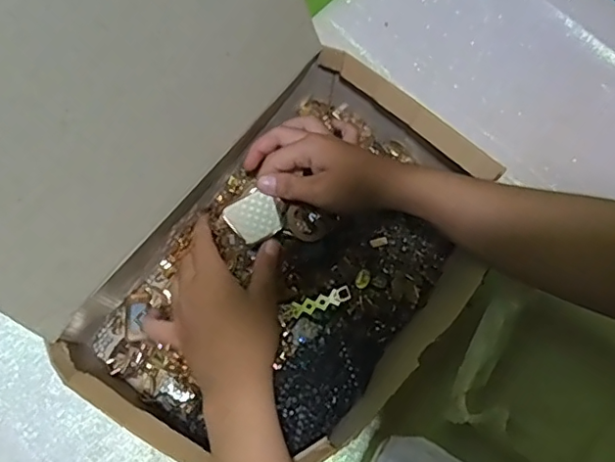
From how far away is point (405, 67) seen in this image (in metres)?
0.60

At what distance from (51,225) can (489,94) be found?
442mm

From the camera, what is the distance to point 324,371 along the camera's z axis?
437 mm

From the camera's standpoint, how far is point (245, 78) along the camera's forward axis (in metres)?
0.44

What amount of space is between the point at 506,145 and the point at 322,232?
233 mm

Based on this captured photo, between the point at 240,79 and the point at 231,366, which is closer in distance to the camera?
the point at 231,366

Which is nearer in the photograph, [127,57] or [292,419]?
[127,57]

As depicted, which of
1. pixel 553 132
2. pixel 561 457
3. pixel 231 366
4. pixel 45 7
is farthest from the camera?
pixel 553 132

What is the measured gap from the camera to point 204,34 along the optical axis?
1.297 ft

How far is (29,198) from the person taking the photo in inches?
14.08

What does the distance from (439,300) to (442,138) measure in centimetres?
13.3

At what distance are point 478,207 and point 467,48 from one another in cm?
27.7

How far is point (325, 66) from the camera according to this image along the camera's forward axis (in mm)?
494

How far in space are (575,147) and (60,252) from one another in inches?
19.15

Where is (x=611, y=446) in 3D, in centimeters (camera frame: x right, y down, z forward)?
(25.6, 18.2, 47.6)

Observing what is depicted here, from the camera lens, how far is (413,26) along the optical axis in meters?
0.61

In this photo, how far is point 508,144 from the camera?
0.58 metres

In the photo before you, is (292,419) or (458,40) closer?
(292,419)

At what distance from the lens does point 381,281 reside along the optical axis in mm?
478

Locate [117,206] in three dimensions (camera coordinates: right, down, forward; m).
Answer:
(-0.134, -0.018, 0.399)

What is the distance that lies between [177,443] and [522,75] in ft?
1.60

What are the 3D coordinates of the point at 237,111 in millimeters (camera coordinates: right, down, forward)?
(-55, -94, 443)

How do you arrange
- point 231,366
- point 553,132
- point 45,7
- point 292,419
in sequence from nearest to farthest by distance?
point 45,7 < point 231,366 < point 292,419 < point 553,132
